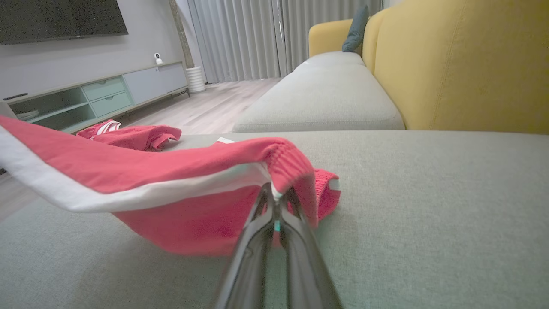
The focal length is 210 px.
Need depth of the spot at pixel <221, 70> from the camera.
Roughly 393.6 cm
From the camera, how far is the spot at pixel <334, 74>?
Roughly 110.3 cm
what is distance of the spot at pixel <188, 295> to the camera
Roughly 19.7 cm
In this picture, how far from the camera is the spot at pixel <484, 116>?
Roughly 46.1 cm
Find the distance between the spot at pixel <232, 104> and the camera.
Roughly 244.0 cm
